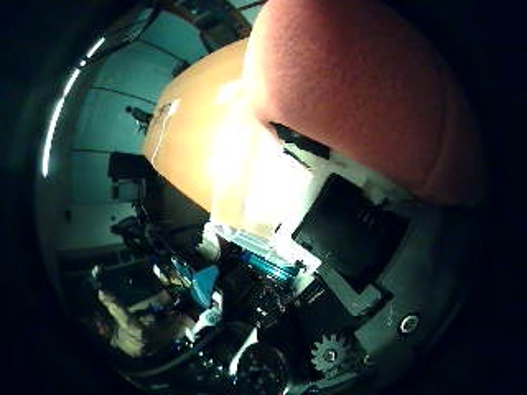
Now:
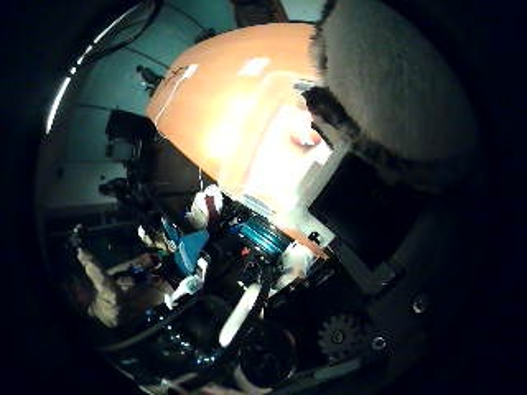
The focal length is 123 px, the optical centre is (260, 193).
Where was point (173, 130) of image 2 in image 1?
[169, 169]
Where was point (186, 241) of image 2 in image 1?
[198, 277]
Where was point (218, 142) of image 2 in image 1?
[210, 177]
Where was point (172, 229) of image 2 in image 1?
[182, 267]
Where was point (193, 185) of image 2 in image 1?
[201, 218]
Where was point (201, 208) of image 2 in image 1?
[211, 240]
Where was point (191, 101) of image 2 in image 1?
[179, 138]
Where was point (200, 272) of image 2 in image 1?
[216, 305]
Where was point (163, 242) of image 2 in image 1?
[178, 279]
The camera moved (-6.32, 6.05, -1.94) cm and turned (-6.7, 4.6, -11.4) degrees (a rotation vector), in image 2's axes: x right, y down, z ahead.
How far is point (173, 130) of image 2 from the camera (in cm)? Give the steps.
Same point in image 1: (169, 169)
Lens distortion: too large to triangulate
Depth ≈ 79.6 cm
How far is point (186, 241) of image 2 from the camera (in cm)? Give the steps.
Same point in image 1: (198, 277)
Lens distortion: too large to triangulate
Depth ≈ 56.5 cm
